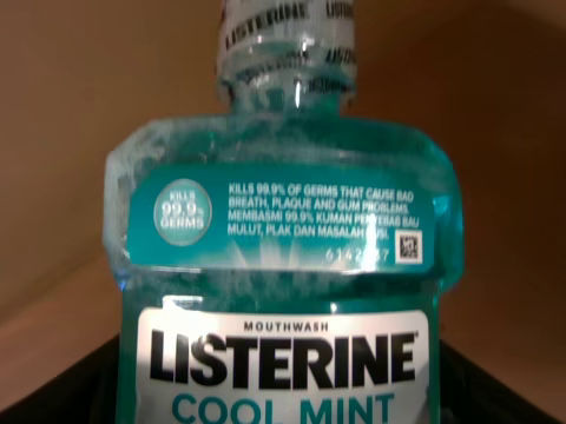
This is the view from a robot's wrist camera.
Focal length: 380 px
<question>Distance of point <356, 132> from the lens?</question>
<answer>7.1 centimetres</answer>
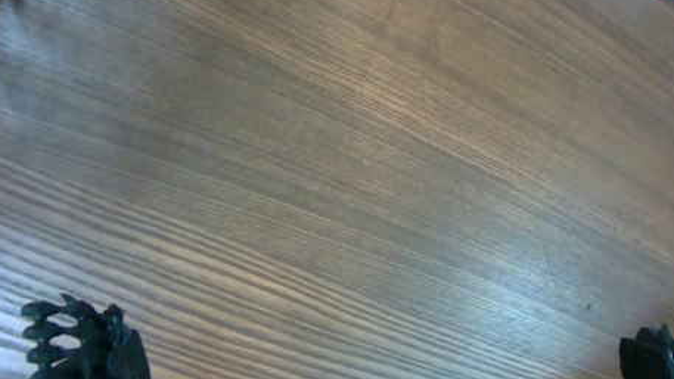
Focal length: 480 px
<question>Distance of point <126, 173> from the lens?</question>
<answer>31.1 centimetres</answer>
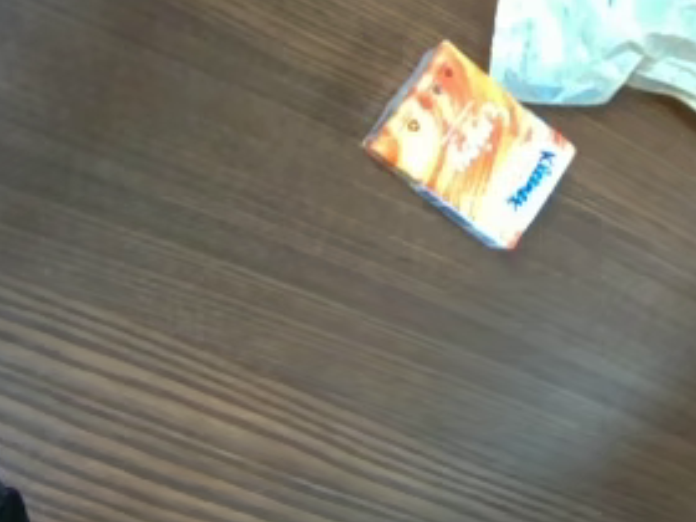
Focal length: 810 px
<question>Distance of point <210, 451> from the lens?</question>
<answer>33.5 centimetres</answer>
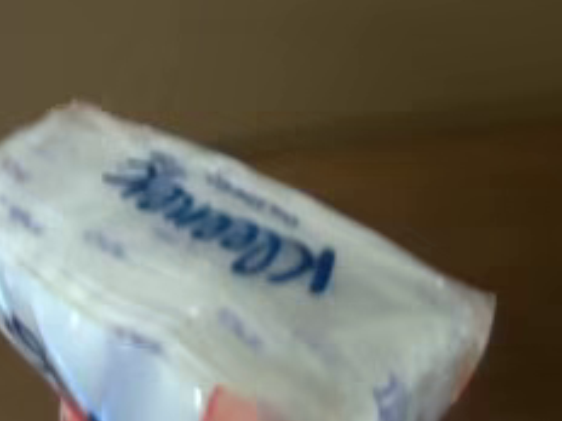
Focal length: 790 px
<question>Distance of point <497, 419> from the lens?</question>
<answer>31.3 centimetres</answer>
